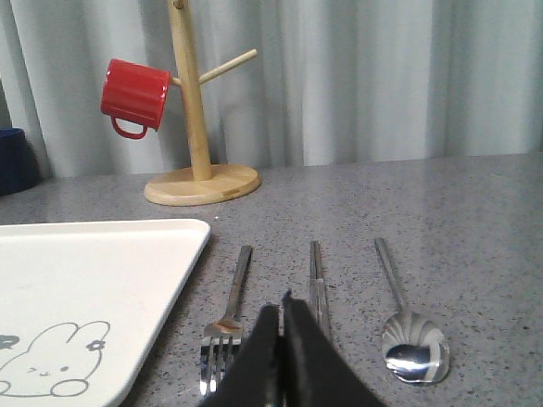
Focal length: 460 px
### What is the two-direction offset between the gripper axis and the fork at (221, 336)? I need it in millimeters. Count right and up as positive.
[-35, -88]

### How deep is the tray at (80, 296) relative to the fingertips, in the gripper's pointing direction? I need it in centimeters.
20.7

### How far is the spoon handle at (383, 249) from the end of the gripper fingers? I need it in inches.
11.4

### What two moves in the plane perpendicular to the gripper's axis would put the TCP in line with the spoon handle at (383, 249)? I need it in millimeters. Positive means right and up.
[87, -97]

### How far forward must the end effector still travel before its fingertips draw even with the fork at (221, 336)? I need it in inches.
4.9

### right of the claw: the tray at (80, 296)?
No

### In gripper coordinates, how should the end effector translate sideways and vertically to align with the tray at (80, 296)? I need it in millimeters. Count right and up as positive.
[-154, -113]

